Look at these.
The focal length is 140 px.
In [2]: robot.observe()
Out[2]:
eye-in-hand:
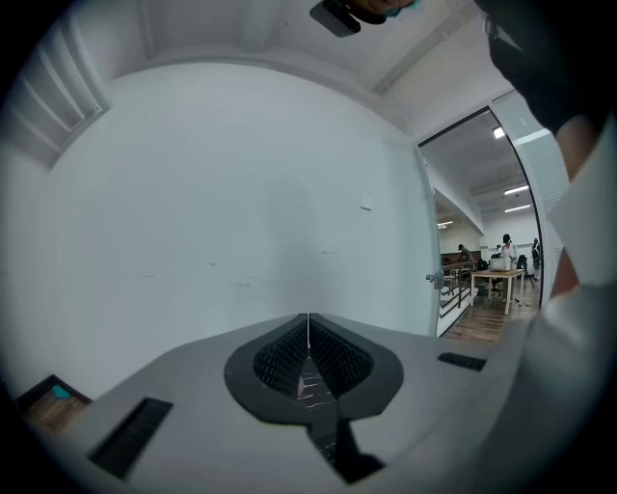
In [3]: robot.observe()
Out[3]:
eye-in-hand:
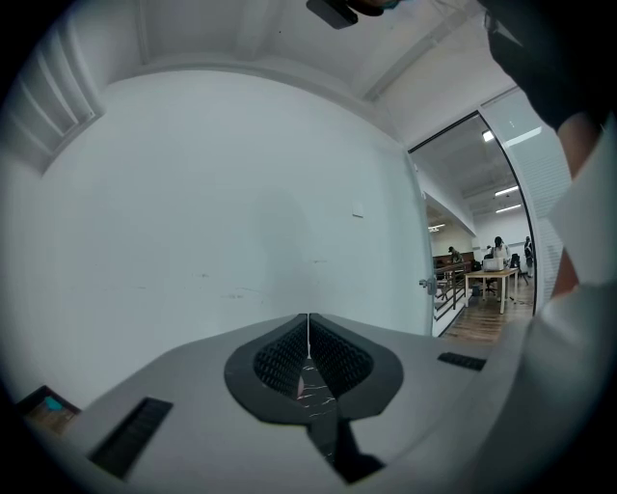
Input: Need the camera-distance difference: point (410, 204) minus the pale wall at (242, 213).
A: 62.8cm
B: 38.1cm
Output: A
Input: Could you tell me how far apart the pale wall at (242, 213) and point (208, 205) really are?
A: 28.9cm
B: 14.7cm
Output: B
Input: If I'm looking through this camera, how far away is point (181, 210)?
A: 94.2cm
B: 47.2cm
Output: B
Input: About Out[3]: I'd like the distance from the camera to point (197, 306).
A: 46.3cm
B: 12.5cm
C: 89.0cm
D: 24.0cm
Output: A
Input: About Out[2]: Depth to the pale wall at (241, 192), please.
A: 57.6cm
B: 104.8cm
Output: A
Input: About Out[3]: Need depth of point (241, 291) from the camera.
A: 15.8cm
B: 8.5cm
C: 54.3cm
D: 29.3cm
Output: C
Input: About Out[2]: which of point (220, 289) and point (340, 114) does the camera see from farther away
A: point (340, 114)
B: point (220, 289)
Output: A
